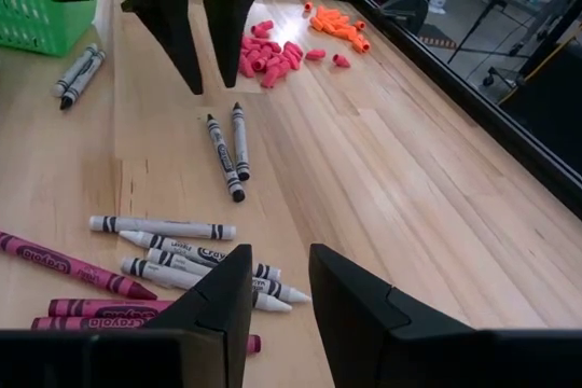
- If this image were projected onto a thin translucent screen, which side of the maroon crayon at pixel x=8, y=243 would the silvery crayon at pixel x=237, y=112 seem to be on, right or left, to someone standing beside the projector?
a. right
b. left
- a
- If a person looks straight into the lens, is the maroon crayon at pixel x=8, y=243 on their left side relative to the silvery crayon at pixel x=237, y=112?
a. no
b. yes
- a
